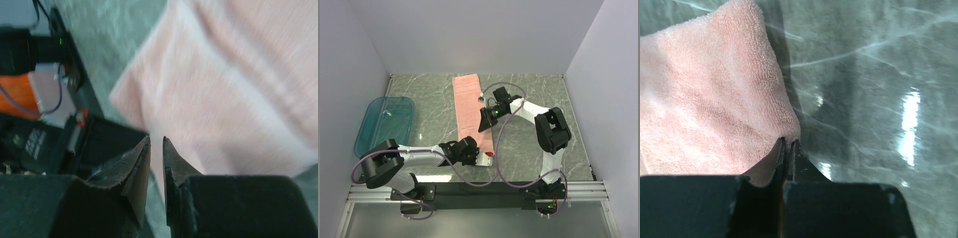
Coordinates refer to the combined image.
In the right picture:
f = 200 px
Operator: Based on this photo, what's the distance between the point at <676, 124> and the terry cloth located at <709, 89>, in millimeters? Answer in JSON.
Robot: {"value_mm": 57}
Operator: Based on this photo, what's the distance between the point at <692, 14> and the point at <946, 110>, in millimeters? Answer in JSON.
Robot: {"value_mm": 201}
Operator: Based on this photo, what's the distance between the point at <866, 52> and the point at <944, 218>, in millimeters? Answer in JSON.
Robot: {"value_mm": 128}
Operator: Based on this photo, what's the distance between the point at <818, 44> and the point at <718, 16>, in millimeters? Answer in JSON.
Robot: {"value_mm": 76}
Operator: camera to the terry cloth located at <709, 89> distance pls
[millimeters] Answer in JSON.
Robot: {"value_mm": 164}
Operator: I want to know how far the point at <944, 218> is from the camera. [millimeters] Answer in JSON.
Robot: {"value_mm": 136}
